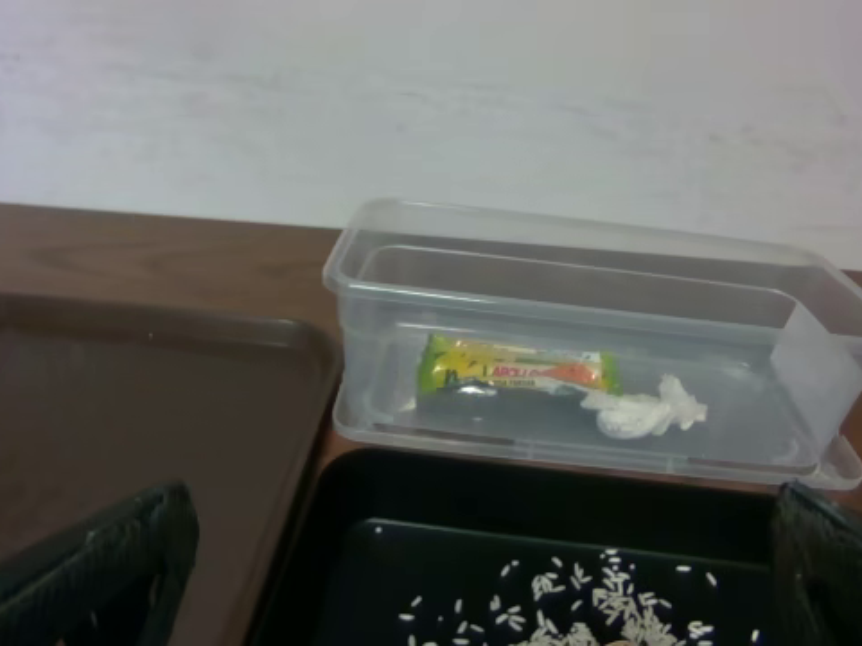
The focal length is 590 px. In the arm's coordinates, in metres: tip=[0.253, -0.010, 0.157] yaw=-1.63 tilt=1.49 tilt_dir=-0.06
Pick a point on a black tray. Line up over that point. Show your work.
Black tray: pixel (421, 521)
Going straight down, the gripper lands: below the picture
Offset right in the picture ≈ -0.017 m
Offset up in the picture ≈ 0.142 m
Picture right, in the arm's axes = (cos(yaw), sin(yaw)) = (cos(-1.63), sin(-1.63)) = (-0.059, -0.998)
Picture up, in the arm's axes = (-sin(yaw), cos(yaw)) = (0.998, -0.059)
Move = offset right × picture right + offset up × picture up = -0.017 × (-0.059, -0.998) + 0.142 × (0.998, -0.059) = (0.143, 0.009) m
Goal = tip + move = (0.253, -0.010) + (0.143, 0.009) = (0.396, -0.001) m
Length of the move = √(0.143² + 0.009²) = 0.143 m
Lined up before the move (within 0.02 m)? 0.143 ≥ 0.02, so no
